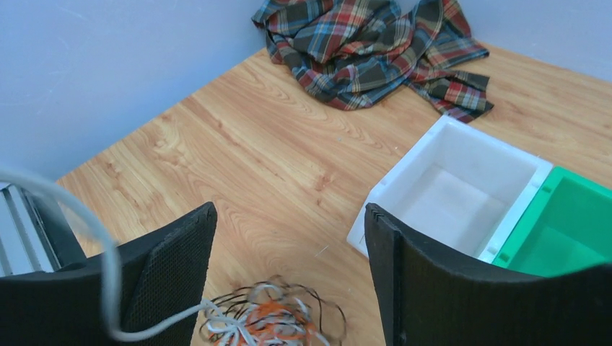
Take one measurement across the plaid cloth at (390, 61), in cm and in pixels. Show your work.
Real size: about 34.7 cm
Endpoints: (272, 61), (467, 61)
Apparent size = 467 - 272 = 195 px
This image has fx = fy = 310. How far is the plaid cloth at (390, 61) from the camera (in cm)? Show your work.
Distance = focal length * real size / apparent size = 310 * 34.7 / 195 = 55.2 cm
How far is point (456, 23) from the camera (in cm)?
56.2
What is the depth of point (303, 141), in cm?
47.0
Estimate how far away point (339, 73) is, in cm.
49.9
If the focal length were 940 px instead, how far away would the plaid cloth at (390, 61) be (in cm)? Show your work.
Distance = focal length * real size / apparent size = 940 * 34.7 / 195 = 167.3 cm
